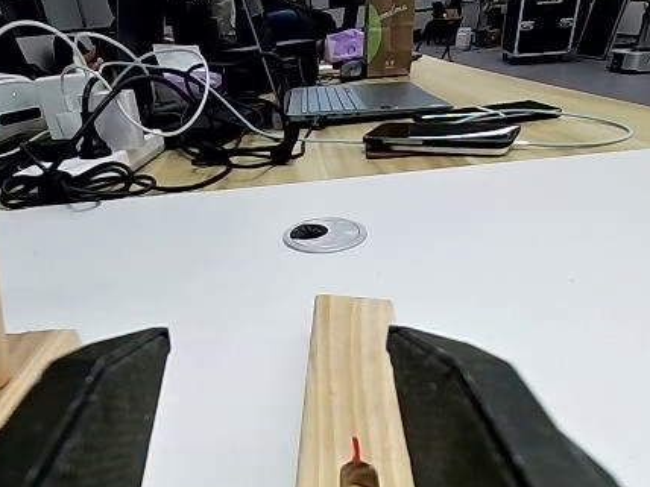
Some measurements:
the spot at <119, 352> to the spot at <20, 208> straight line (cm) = 43.4
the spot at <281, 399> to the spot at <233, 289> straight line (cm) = 10.0
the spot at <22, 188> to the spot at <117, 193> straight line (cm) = 9.7
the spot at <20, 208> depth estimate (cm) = 42.2
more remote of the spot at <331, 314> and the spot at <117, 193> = spot at <117, 193>
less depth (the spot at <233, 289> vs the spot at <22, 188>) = spot at <233, 289>
